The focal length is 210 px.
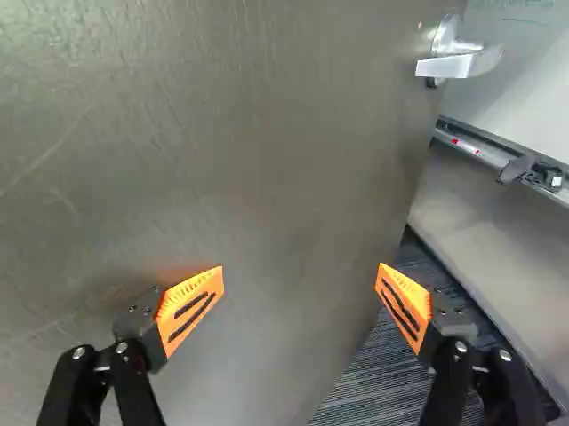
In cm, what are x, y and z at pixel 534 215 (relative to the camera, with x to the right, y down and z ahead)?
(87.2, -2.4, 73.5)

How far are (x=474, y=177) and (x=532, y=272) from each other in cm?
44.4

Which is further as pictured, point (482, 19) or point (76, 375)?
point (482, 19)

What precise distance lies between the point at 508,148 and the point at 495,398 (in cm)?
87.8

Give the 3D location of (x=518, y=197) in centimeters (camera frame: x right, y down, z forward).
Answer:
(85.9, -9.2, 78.1)

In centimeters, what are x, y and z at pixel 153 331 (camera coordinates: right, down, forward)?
(-7.2, 5.7, 10.9)

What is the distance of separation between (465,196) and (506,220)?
0.699 ft

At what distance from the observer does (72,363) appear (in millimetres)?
90

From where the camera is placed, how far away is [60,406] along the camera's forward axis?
0.245 ft

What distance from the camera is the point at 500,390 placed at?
0.089 meters

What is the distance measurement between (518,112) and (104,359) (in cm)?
101.6

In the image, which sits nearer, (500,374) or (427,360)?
(500,374)

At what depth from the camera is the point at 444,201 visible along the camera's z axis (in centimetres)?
114.9

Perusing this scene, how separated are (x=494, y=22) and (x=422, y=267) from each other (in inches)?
40.64

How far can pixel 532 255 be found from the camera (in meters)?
0.757

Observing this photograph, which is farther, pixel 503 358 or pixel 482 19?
pixel 482 19

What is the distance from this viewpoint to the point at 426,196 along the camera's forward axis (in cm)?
128.3

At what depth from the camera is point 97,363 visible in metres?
0.097

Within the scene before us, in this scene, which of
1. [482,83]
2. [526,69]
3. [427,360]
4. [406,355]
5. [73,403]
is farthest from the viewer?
[406,355]

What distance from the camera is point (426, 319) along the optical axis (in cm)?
11.6

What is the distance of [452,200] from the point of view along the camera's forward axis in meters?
1.101

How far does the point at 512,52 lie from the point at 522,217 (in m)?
0.565

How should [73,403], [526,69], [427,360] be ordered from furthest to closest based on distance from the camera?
[526,69], [427,360], [73,403]
